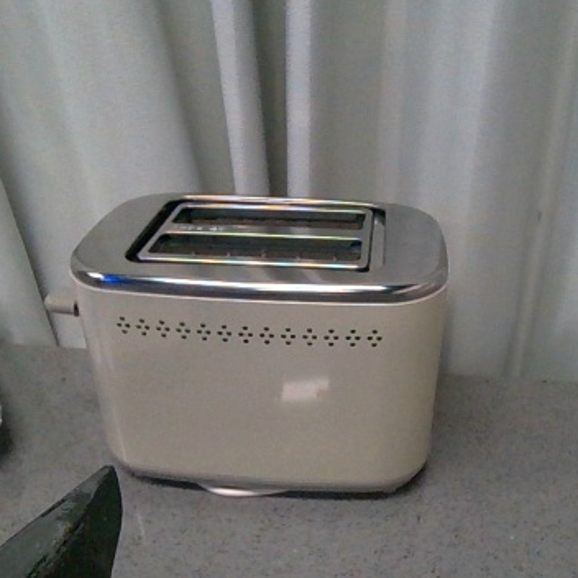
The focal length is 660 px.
Euclidean distance to the toaster from fingertips: 312 millimetres
